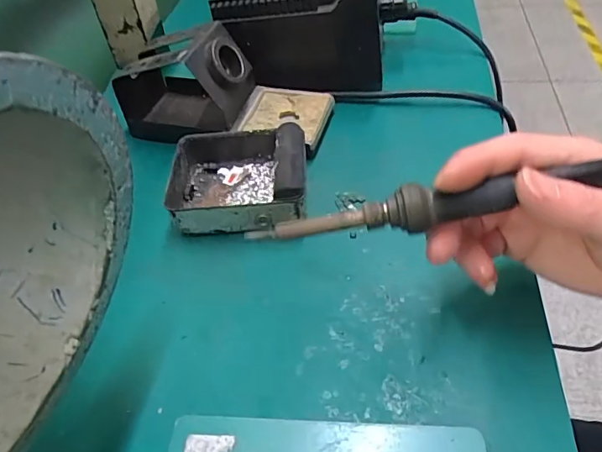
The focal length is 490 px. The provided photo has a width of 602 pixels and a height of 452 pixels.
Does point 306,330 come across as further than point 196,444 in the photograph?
Yes

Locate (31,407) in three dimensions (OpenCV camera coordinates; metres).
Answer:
(-0.119, 0.080, 0.214)

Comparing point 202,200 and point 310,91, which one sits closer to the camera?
point 202,200

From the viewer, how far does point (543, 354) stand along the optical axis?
255 mm

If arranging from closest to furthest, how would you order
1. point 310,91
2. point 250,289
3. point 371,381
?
point 371,381, point 250,289, point 310,91

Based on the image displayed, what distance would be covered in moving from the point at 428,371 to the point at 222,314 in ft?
0.393

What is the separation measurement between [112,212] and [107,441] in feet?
0.377

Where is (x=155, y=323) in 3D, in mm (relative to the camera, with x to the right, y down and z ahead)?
(-85, 57, 284)

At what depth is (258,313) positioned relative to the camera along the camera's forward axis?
28.4cm

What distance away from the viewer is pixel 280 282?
298mm

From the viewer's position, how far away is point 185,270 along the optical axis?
0.311 meters

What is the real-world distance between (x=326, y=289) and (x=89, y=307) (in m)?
0.131

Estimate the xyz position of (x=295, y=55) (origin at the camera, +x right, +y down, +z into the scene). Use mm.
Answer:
(-5, -146, 415)

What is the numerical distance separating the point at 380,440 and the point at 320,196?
0.880ft

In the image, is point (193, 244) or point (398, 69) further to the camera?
point (398, 69)

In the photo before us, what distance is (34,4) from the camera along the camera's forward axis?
2.243 feet

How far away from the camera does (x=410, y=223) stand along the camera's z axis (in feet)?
0.716

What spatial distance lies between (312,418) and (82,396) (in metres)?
0.121

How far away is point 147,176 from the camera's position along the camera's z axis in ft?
1.244

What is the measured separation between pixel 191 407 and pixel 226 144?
19.3 cm

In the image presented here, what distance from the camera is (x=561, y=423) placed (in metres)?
0.236

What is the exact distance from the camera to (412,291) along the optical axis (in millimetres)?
285

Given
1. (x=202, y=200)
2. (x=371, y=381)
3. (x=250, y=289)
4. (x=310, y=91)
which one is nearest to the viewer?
(x=371, y=381)
